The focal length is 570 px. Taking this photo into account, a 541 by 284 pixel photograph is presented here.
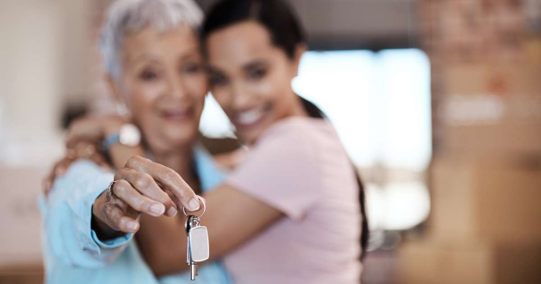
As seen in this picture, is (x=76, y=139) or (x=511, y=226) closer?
(x=76, y=139)

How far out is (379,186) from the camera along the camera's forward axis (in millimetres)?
4676

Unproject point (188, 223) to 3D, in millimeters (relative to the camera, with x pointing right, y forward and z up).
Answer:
(-62, 430, -61)

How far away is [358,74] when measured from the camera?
4.70 metres

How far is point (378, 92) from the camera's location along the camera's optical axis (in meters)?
4.70

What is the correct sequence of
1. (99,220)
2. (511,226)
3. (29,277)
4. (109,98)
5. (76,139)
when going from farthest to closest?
(109,98) > (511,226) > (29,277) > (76,139) > (99,220)

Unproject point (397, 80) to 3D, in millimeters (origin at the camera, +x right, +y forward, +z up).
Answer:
(1035, 4656, 506)

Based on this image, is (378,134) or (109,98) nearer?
(109,98)

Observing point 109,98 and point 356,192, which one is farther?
point 109,98

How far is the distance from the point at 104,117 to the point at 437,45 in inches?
142

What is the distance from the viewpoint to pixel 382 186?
4.68m

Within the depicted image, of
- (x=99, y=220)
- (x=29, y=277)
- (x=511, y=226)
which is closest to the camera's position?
(x=99, y=220)

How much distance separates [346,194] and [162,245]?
357 mm

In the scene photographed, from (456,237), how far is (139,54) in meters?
2.45

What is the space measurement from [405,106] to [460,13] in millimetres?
848

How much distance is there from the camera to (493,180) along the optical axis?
289 centimetres

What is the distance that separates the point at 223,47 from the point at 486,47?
11.4ft

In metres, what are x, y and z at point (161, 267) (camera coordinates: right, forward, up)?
(-0.15, 0.80, -0.18)

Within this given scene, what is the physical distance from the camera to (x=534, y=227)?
282 centimetres

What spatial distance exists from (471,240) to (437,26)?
1.88 m

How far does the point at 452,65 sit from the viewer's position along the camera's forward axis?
11.3ft

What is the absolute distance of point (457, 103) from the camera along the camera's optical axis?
11.2 feet

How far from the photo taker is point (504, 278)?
108 inches
